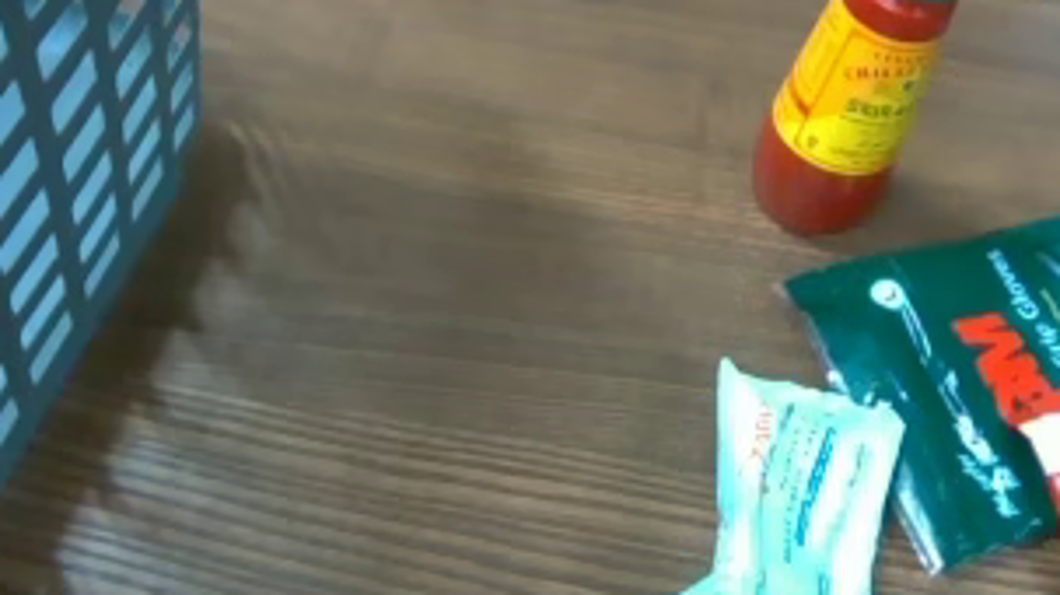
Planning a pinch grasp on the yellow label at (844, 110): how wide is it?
54 millimetres

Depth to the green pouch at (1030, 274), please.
519 millimetres

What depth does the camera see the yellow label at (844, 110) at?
469 millimetres

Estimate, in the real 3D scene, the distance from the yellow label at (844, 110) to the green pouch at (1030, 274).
127 millimetres

